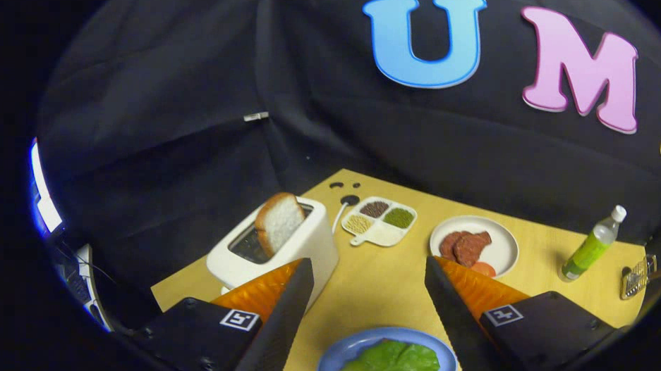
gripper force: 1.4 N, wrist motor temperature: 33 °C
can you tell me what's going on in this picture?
a robot gripper is over a wooden table set with a toaster holding bread, a divided tray, a plate of meat, a green bottle and some leafy greens on a blue plate, with a black curtain and big letters behind.

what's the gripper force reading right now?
1.4 N

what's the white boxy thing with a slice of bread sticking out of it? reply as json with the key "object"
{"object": "toaster"}

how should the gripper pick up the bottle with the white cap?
grip it gently around the middle and keep it upright.

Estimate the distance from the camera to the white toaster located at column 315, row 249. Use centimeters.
About 35.8 centimetres.

